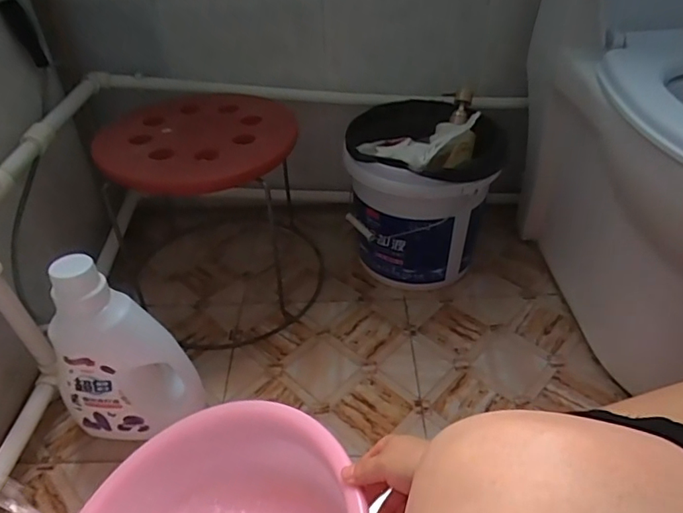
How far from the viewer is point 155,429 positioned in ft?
2.238

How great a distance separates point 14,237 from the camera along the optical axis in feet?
2.391

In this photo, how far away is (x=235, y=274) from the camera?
0.965 metres

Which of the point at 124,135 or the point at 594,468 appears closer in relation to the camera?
the point at 594,468

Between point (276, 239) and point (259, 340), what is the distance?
260 millimetres

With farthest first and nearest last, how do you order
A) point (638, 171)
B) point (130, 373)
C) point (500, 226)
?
point (500, 226), point (130, 373), point (638, 171)

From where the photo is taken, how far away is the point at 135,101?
2.966 ft

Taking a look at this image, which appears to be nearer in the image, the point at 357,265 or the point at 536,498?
the point at 536,498

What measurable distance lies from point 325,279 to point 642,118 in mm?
580

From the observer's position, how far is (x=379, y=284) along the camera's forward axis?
3.042ft

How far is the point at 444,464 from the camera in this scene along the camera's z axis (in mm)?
208

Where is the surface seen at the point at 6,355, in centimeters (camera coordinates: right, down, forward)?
(-47.2, 13.9, 70.4)

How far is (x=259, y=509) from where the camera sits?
59.1 centimetres

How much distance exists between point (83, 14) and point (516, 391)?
923 mm

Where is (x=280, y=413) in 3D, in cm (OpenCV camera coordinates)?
(-6.7, 17.4, 55.5)

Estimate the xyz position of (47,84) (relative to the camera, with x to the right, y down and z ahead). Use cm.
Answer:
(-47.6, -27.9, 81.1)

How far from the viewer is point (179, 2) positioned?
82.1 cm

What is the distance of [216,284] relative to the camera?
940 millimetres

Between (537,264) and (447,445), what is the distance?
2.634 ft

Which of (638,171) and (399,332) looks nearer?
(638,171)

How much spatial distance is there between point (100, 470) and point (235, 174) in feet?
1.431

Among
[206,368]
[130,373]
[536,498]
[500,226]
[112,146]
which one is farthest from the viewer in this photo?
[500,226]

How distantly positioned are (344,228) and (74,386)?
1.840ft
